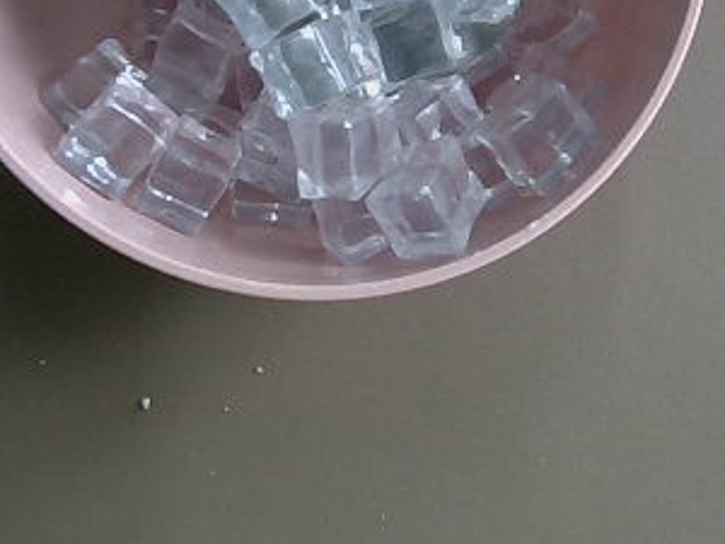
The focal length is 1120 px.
Please report the distance between the lens and pixel (496, 494).
~36.3 cm.
Please report the distance between the lens and pixel (230, 177).
~31.3 cm.
Please report the distance between the lens and pixel (508, 412).
~36.4 cm.
